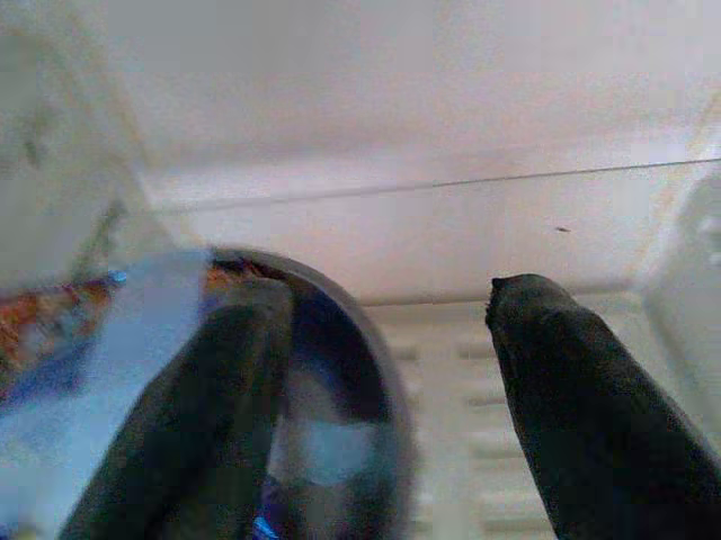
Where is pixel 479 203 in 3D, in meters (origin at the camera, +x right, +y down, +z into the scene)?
(0.069, -0.036, 0.260)

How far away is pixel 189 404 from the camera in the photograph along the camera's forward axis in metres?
0.06

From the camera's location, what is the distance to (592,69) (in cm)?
20.0

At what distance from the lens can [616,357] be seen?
0.07 meters

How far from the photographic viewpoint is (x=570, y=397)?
6.4 centimetres

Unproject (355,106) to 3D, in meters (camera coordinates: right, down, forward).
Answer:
(-0.002, -0.075, 0.214)

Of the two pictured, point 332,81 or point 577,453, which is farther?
point 332,81

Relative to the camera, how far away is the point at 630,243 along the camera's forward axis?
288 millimetres

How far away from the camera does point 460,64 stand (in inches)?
7.77

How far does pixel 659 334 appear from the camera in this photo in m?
0.32

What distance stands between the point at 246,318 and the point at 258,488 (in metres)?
0.03

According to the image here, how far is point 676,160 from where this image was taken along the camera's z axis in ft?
0.78

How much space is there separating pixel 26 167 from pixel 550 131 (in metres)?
0.24

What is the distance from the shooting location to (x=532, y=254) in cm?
29.5

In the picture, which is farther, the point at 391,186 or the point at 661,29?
the point at 391,186

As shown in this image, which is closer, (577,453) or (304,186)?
(577,453)

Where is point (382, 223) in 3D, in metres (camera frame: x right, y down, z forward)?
(0.014, -0.025, 0.272)

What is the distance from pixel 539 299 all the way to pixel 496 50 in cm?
15.0

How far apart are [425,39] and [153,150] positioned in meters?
0.15

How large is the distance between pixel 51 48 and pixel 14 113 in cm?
3.1

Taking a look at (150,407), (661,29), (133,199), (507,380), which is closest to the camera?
(150,407)

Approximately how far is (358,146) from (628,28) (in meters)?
0.13

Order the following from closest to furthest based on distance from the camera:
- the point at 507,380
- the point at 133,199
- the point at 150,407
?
1. the point at 150,407
2. the point at 507,380
3. the point at 133,199
